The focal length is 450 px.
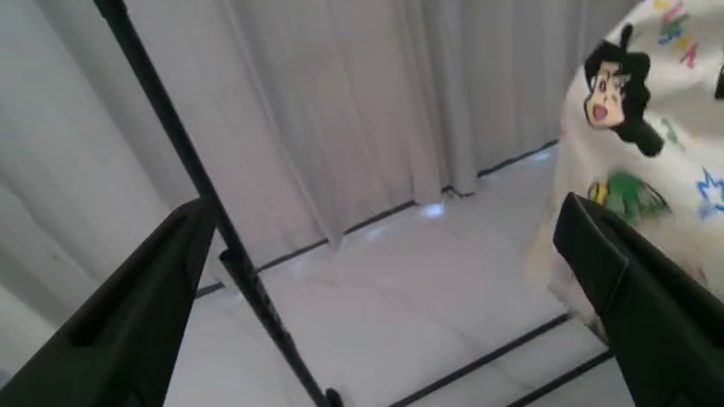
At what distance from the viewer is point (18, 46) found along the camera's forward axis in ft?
3.452

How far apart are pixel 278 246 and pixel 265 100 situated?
58.2 centimetres

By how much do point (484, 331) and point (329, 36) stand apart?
3.186ft

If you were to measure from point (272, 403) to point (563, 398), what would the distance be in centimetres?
77.5

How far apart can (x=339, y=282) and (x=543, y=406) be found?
0.743 metres

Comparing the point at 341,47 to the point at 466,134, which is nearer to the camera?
the point at 341,47

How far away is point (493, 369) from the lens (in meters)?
1.195

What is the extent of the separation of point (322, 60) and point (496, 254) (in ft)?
2.756

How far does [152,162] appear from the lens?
1321mm

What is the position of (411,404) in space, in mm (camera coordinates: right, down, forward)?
(130, 534, 1166)

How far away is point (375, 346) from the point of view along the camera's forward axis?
1330mm

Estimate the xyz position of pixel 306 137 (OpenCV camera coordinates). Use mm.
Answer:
(-183, -217, 1481)

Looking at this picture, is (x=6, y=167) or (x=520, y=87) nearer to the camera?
(x=6, y=167)

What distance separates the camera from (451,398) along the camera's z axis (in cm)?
116.0

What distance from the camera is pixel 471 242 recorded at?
61.88 inches

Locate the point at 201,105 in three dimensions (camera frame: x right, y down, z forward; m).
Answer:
(-0.465, -0.284, 1.295)

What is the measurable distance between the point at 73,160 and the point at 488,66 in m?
1.321

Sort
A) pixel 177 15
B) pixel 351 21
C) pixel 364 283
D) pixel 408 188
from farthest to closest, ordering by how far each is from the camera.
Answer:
pixel 408 188 → pixel 364 283 → pixel 351 21 → pixel 177 15

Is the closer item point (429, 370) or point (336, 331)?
point (429, 370)

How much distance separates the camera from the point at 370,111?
1.536 meters

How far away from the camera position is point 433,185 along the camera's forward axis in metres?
1.709

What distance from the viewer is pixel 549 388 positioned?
111.9cm

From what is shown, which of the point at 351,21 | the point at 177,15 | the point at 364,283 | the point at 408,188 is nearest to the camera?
the point at 177,15
